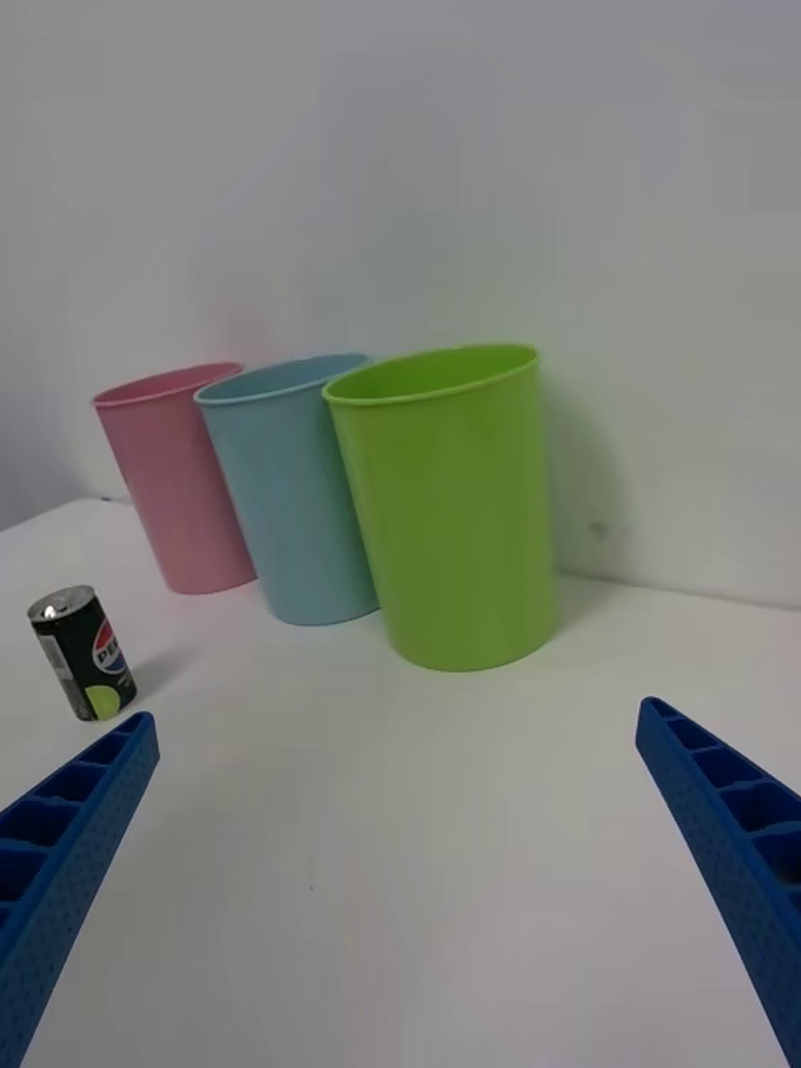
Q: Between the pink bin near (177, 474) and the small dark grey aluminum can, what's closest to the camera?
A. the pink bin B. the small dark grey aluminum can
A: B
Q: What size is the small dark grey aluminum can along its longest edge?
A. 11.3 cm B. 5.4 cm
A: A
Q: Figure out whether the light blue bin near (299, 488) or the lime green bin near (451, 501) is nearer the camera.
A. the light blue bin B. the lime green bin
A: B
